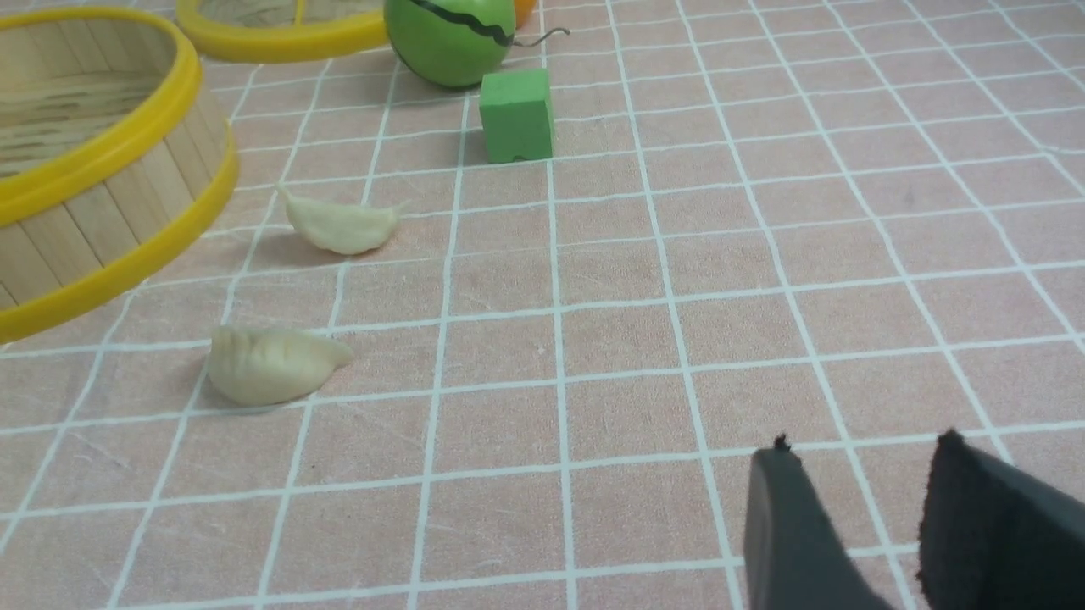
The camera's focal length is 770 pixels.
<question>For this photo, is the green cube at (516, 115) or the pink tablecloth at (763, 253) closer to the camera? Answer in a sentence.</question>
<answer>Of the two, the green cube at (516, 115) and the pink tablecloth at (763, 253), the one nearest the camera is the pink tablecloth.</answer>
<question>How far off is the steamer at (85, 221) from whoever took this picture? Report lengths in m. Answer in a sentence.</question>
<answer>In camera coordinates, the steamer at (85, 221) has a depth of 0.334 m.</answer>
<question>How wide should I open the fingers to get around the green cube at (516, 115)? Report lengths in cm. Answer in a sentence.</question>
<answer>The span of the green cube at (516, 115) from edge to edge is 3.6 cm.</answer>
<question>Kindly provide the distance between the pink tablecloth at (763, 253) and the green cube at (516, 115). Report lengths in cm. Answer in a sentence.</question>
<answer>The segment joining the pink tablecloth at (763, 253) and the green cube at (516, 115) has a length of 14.6 cm.</answer>
